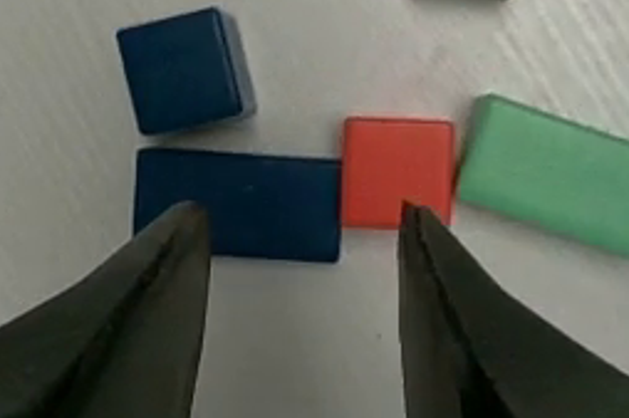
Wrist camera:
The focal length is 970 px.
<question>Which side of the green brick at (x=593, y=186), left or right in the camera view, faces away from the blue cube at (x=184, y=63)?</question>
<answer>Right</answer>
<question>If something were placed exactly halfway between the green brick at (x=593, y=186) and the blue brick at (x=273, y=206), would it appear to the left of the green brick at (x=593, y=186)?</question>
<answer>Yes</answer>
